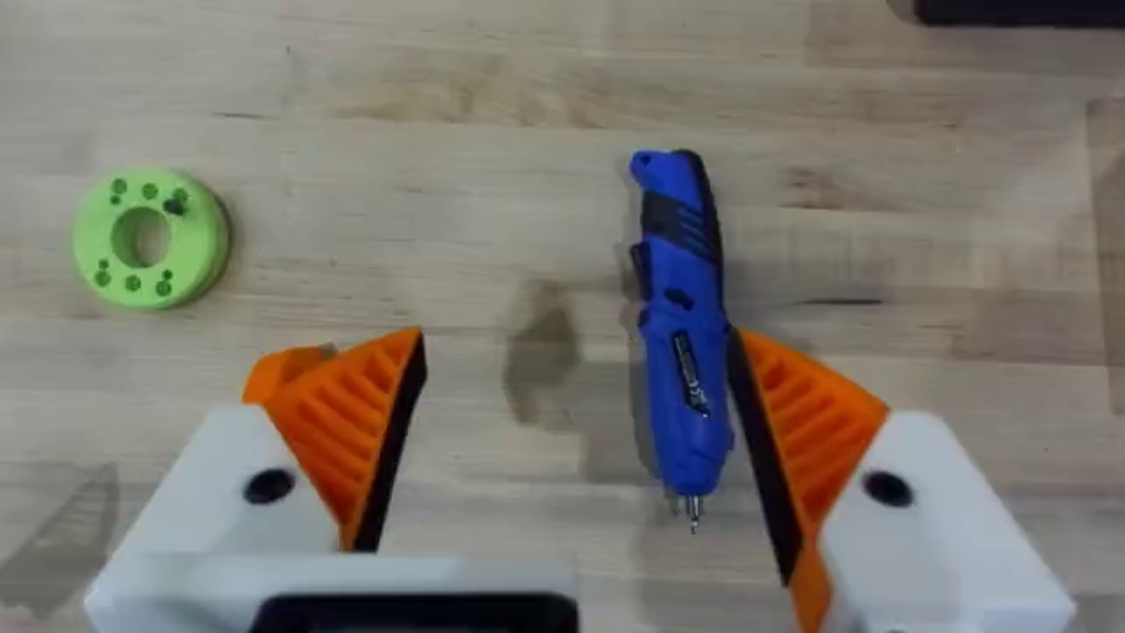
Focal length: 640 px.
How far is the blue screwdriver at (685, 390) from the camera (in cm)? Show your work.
Real span ≈ 23.9 cm
Endpoints: (669, 152), (695, 532)
Span in pixels = sqrt((695 - 669)^2 + (532 - 152)^2) = 381 px
Depth = focal length * real span / span in pixels = 640 * 23.9 / 381 = 40.1 cm
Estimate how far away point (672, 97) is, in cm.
41.9
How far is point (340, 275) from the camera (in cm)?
41.8
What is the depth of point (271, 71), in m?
0.421
